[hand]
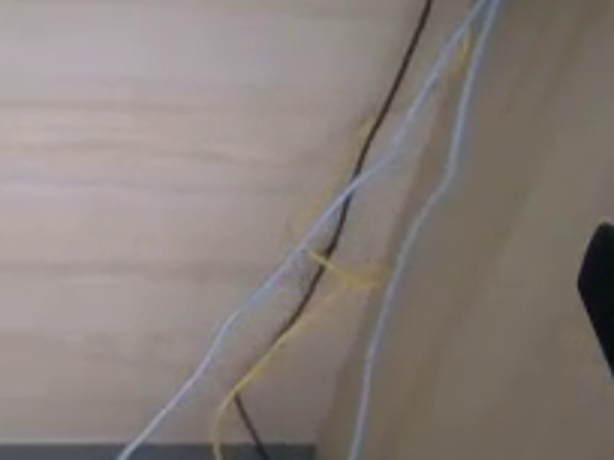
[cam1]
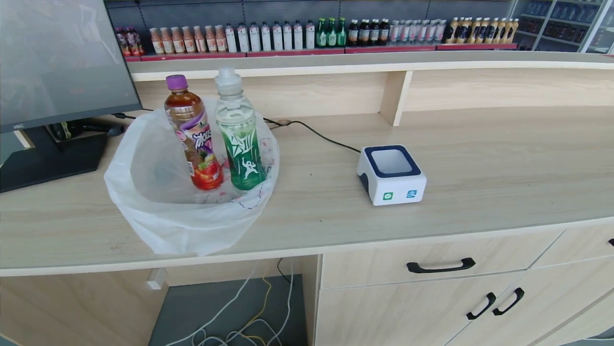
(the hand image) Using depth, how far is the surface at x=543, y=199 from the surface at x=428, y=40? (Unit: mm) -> ~188 millimetres
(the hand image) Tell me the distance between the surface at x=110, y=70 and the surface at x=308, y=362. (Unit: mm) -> ~458 millimetres
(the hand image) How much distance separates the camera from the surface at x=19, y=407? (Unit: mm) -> ~1150 millimetres
